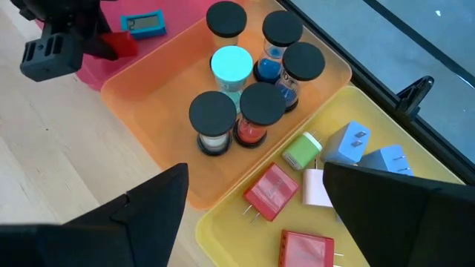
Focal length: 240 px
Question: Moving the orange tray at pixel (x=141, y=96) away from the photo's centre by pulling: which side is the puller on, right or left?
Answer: Left

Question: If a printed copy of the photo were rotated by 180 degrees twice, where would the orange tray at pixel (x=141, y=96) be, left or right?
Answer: Left

